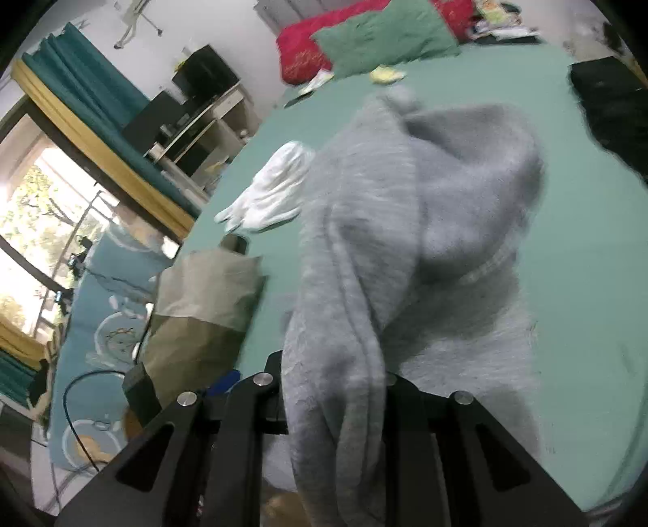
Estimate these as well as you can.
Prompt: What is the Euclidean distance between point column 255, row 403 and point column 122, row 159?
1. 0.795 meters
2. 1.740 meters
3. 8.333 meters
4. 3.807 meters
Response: 2

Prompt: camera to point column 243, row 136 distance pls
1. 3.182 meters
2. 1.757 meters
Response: 2

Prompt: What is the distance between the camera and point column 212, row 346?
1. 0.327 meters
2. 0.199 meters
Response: 1

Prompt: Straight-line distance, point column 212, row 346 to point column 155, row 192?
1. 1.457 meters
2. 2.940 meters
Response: 1

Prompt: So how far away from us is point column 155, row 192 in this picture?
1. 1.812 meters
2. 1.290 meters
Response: 2

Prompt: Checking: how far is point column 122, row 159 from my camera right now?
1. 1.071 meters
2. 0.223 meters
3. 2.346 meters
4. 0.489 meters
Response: 1

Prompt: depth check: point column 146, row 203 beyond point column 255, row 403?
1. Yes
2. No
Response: 1

